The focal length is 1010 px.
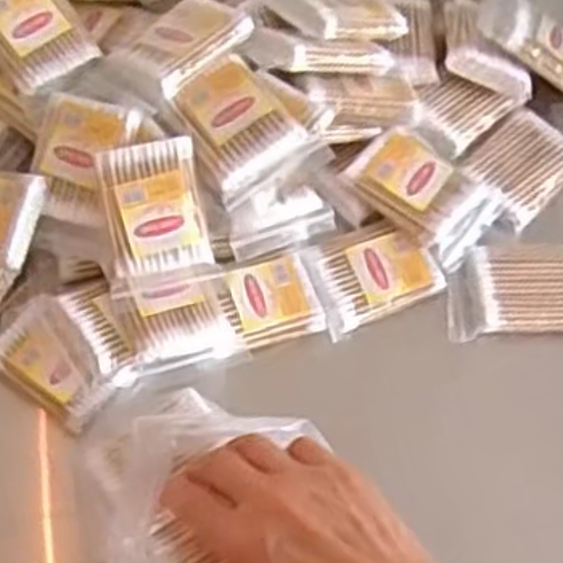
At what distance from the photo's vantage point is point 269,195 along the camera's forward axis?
0.59 meters

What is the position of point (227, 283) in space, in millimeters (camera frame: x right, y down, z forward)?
(-32, 2, 597)

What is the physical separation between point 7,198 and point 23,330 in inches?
2.97

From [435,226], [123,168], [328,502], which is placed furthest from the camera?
[435,226]

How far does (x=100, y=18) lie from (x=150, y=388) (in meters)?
0.24

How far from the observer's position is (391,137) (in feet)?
2.10

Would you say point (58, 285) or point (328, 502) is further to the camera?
point (58, 285)

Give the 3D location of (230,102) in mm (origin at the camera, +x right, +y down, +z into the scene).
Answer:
(-30, -101, 588)

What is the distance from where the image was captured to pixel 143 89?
596 millimetres

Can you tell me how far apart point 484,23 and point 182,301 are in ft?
0.90

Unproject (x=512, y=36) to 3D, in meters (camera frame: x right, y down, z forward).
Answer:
(0.142, -0.152, 0.675)

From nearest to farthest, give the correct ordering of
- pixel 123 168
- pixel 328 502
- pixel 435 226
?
pixel 328 502
pixel 123 168
pixel 435 226

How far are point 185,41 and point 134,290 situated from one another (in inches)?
5.89

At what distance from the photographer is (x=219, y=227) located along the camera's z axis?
24.01 inches

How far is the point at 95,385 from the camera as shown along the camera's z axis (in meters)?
0.56

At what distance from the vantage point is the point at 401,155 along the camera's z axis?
63.5 centimetres

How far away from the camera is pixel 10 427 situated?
0.59 metres

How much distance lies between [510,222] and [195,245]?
0.20 m

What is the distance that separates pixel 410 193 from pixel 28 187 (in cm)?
22.8

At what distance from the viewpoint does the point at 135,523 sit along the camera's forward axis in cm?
48.0

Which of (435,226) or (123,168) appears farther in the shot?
(435,226)

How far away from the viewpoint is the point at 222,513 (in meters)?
0.44
